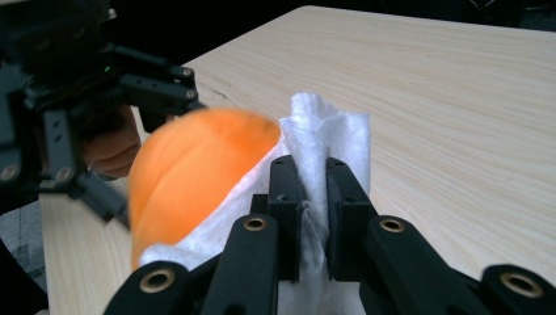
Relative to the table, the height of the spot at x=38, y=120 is 13.4 centimeters.
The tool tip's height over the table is 11.4 centimeters.
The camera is 19.7 centimeters above the table.
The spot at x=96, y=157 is 9.2 centimeters above the table.
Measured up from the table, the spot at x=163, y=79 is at 12.2 centimeters.
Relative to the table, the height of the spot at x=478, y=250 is 0.0 centimeters.
